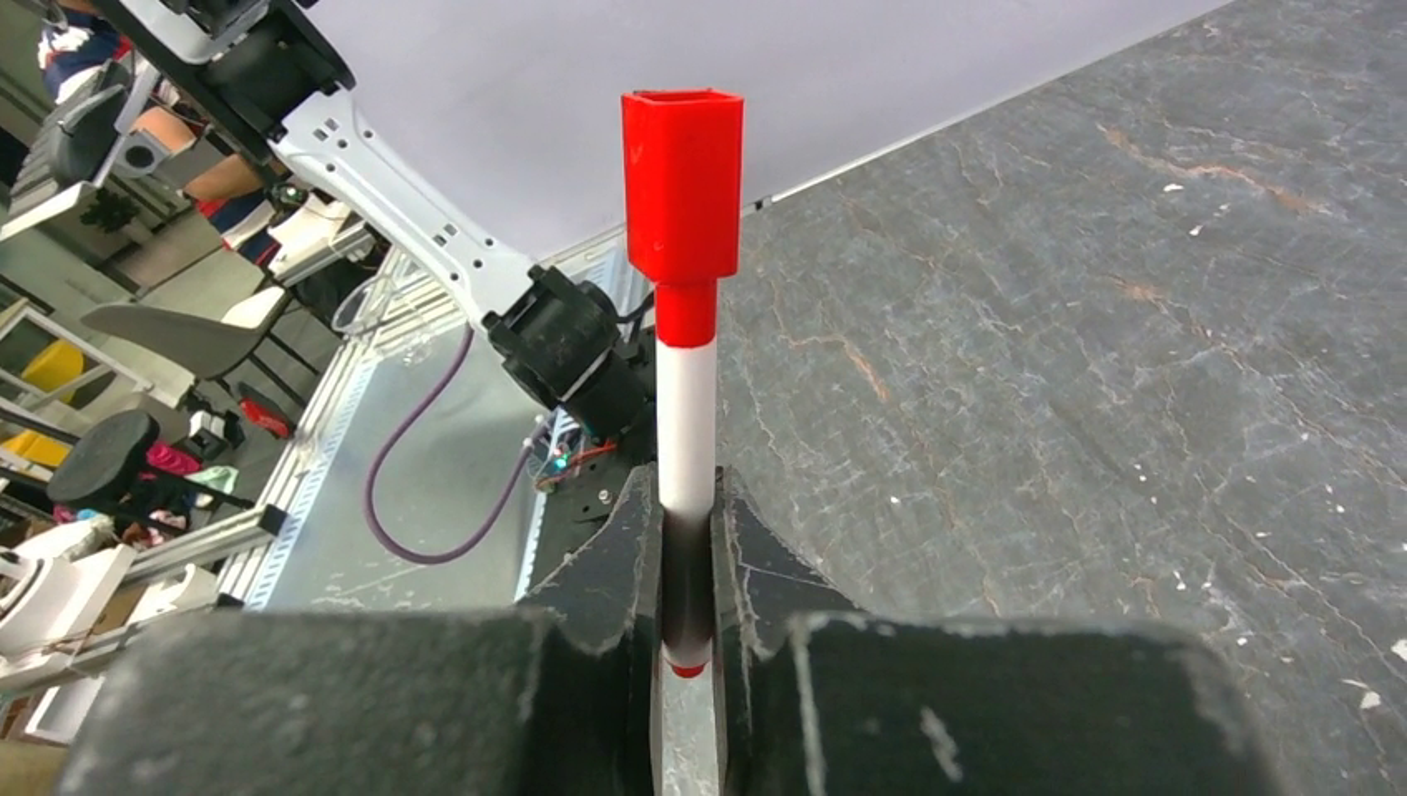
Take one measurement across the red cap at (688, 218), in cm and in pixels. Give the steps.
Actual span ≈ 1.5 cm
Endpoints: (628, 218), (739, 218)
Span in the image = 739 − 628 = 111 px
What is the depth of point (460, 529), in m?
0.63
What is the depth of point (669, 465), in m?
0.12
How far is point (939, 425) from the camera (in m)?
0.46
